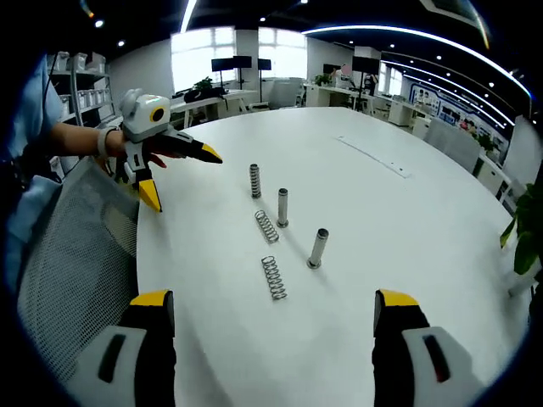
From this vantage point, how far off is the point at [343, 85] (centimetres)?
Approx. 353.8 centimetres

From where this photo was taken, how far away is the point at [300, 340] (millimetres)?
Approx. 143 millimetres

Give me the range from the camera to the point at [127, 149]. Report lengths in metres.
Approx. 0.193 metres

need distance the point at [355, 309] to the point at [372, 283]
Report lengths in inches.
Approx. 1.7 inches

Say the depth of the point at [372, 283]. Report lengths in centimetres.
Approx. 18.4 centimetres

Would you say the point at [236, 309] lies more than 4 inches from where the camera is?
Yes

